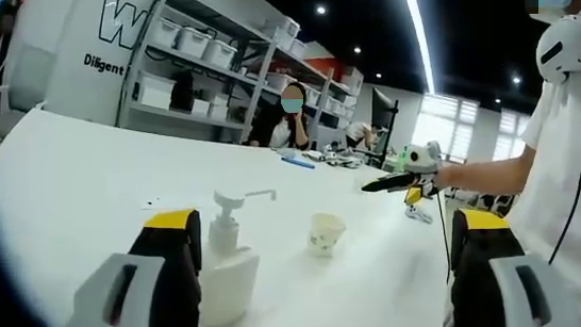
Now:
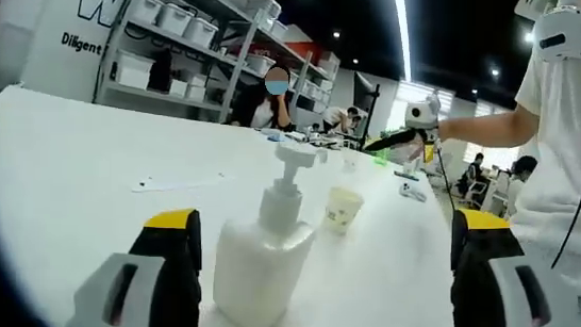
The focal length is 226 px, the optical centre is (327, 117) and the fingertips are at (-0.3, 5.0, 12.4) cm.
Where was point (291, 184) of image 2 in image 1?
[228, 220]
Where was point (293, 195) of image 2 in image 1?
[230, 228]
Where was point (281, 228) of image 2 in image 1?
[222, 250]
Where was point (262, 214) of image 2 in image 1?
[209, 239]
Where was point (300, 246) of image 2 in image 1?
[239, 266]
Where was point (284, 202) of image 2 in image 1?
[224, 232]
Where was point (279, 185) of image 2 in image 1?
[219, 220]
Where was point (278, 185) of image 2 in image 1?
[218, 220]
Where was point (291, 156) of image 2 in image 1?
[224, 201]
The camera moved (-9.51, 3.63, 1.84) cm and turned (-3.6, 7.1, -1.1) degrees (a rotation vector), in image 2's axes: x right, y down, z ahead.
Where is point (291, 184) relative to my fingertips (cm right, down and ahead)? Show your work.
Match in image 1: (228, 220)
Lens distortion: too large to triangulate
Depth ~ 16.8 cm
Right of the camera ~ -2.8 cm
Down from the camera ~ 5.2 cm
From the fingertips = (right, down, depth) - fingertips = (-2.8, 5.2, 16.8) - (-0.3, 5.0, 12.4) = (-2.5, 0.2, 4.4) cm
Between the fingers? no
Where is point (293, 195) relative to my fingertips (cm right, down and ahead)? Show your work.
Match in image 1: (230, 228)
Lens distortion: too large to triangulate
Depth ~ 16.5 cm
Right of the camera ~ -2.6 cm
Down from the camera ~ 6.0 cm
From the fingertips = (right, down, depth) - fingertips = (-2.6, 6.0, 16.5) - (-0.3, 5.0, 12.4) = (-2.3, 1.0, 4.1) cm
Between the fingers? no
